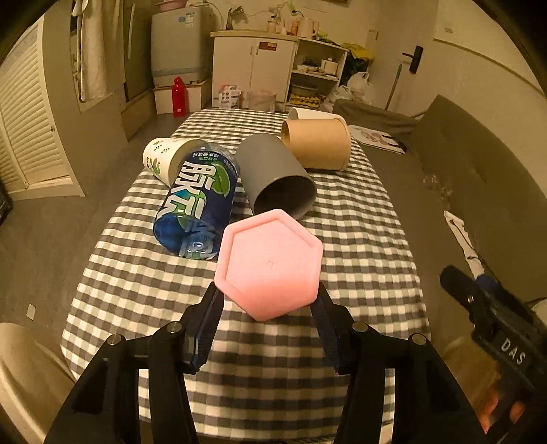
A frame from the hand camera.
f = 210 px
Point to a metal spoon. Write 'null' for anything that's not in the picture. null
Where in the image can you see a blue drink bottle? Write 'null' for anything that's not in the picture. (197, 208)
Is there a grey cup in this image? (Y/N) Y
Point to a brown paper cup. Write 'null' for anything that's not in the picture. (318, 143)
